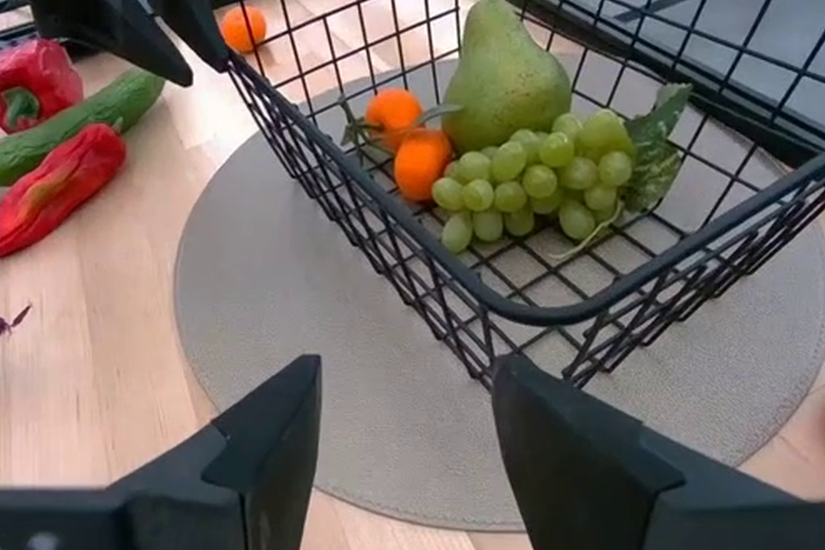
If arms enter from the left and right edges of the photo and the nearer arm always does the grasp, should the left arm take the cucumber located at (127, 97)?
Yes
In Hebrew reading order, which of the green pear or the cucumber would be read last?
The cucumber
